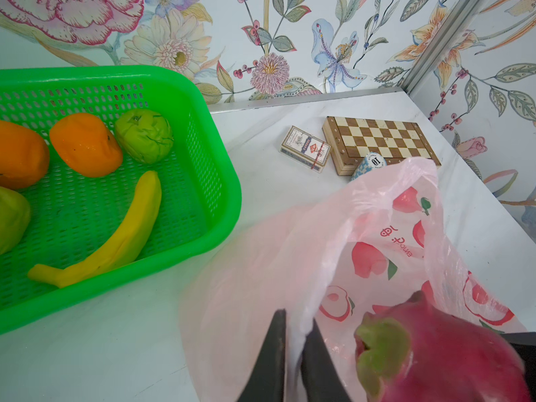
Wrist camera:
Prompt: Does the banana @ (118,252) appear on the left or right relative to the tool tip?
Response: Left, I think.

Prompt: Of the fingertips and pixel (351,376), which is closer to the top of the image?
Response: The fingertips are closer to the top edge than pixel (351,376).

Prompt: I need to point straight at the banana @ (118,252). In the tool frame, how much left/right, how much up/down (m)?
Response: To center the banana @ (118,252) on the tool axis, the gripper moves 0.190 m to the left and 0.076 m down.

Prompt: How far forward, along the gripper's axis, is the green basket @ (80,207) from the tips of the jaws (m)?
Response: 0.194 m from the fingertips.

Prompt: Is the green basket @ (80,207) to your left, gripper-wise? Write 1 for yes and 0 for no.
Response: 1

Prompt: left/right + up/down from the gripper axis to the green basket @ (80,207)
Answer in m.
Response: It's 0.270 m to the left and 0.055 m down.

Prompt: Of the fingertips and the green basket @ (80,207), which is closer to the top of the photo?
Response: The green basket @ (80,207) is closer to the top edge than the fingertips.

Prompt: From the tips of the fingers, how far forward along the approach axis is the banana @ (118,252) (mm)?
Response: Looks like 137 mm.

